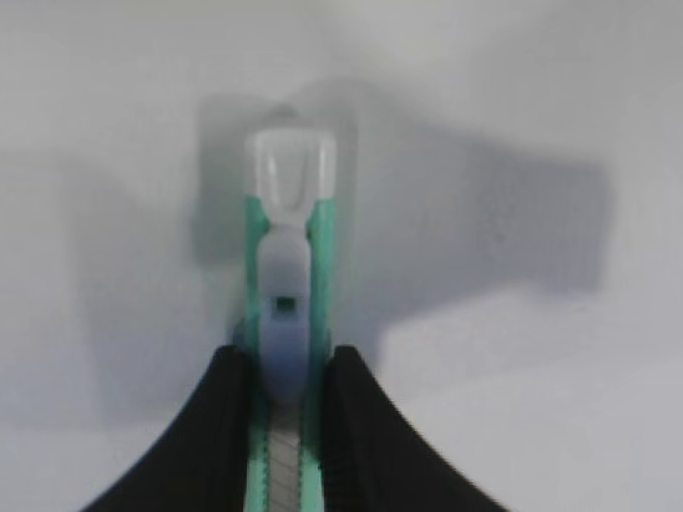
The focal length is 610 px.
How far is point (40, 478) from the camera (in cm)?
12.7
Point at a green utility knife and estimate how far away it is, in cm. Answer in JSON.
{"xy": [291, 161], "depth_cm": 9.7}
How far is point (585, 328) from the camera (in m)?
0.12
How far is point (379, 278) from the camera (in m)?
0.12
